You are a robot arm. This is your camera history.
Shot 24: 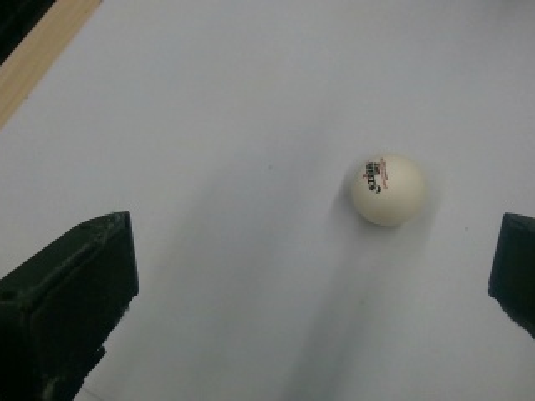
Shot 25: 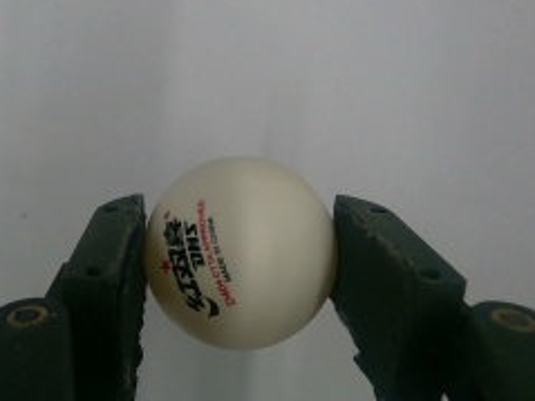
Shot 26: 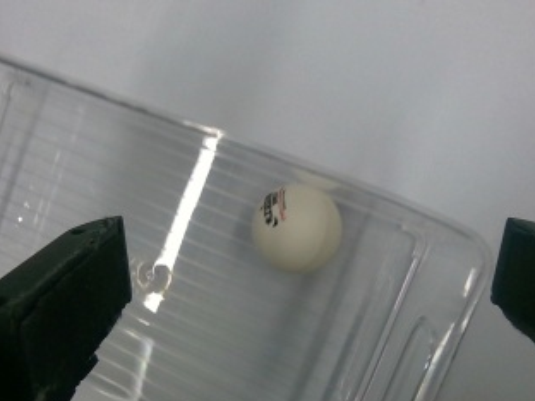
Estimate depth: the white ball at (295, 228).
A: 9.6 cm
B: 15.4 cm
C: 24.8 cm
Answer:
B: 15.4 cm
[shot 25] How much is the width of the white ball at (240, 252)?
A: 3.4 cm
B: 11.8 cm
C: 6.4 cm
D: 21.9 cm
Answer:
A: 3.4 cm
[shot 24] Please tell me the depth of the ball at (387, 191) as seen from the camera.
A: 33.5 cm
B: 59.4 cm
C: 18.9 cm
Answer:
C: 18.9 cm
